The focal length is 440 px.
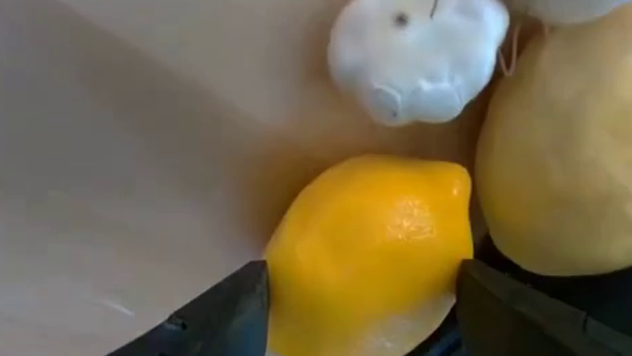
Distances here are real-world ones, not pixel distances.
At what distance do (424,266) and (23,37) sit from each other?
0.103 metres

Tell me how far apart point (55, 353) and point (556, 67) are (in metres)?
0.172

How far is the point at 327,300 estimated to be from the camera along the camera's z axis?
0.338ft

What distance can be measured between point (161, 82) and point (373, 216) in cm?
6.0

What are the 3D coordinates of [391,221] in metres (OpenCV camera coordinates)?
(0.018, 0.010, 0.103)

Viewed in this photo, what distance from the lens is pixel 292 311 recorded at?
0.106 meters

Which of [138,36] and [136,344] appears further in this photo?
[138,36]

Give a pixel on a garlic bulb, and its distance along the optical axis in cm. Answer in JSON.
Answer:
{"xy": [418, 41], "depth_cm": 8.9}

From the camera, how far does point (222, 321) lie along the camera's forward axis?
0.071 meters

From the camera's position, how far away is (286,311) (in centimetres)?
10.7

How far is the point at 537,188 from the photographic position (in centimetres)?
10.5

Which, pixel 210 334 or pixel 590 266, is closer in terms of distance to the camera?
pixel 210 334

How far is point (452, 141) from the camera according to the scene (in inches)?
5.31

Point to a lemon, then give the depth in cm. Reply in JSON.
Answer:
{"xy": [373, 259], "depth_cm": 10.2}

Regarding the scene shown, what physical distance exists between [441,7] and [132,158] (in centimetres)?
8.4

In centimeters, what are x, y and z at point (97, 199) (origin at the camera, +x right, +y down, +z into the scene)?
(-5.9, 0.6, 12.2)

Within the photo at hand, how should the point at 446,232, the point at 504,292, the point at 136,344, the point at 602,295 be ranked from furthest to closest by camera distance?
the point at 602,295 > the point at 446,232 > the point at 504,292 > the point at 136,344

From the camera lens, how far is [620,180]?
0.094 meters

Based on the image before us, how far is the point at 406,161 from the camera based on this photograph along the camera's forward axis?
11.5 centimetres
